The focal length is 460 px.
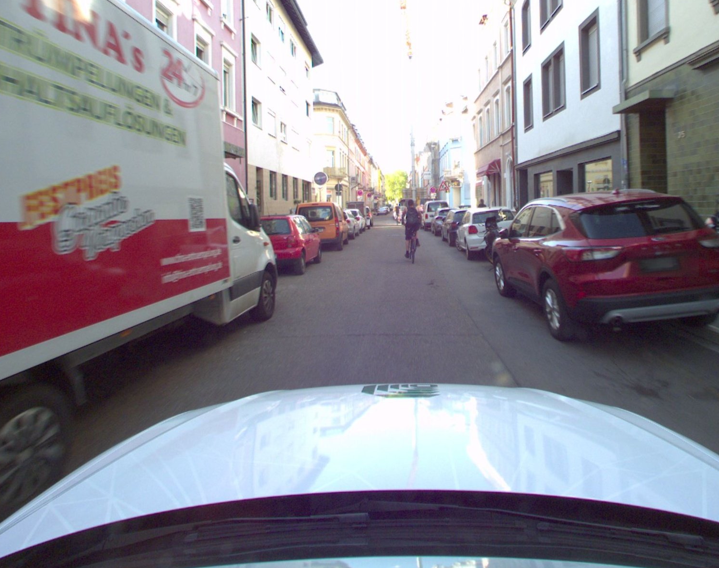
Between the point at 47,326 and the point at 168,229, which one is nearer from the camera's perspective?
the point at 47,326

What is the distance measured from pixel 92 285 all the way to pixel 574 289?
4.27 meters

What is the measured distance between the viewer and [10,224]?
2.44 m

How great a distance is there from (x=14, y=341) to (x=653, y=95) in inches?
414

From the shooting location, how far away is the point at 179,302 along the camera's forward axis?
13.4 ft

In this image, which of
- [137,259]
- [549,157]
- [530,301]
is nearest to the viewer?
[137,259]

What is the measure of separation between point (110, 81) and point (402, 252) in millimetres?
13112

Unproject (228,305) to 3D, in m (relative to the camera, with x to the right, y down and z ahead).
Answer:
(-1.48, 0.20, 5.60)

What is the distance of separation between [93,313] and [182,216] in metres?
1.37

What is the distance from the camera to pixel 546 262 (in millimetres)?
5250

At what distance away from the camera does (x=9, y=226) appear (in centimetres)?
243

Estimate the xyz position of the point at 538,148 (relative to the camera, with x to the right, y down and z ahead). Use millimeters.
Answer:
(7190, -5335, 17487)

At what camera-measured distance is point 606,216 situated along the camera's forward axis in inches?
175

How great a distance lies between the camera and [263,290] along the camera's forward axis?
6.67 m

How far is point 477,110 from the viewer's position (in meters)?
30.5

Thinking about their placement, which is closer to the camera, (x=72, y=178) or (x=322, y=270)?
(x=72, y=178)

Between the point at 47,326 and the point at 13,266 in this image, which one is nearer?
the point at 13,266

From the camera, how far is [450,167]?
48093 mm

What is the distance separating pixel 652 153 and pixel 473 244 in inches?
197

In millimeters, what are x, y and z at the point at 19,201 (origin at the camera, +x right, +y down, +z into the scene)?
(-1733, -433, 2488)

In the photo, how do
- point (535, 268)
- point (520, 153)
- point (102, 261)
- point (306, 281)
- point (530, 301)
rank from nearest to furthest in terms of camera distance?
point (102, 261), point (535, 268), point (530, 301), point (306, 281), point (520, 153)

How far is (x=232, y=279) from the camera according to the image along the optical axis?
5.29 meters

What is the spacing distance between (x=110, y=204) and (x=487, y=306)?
5.44m
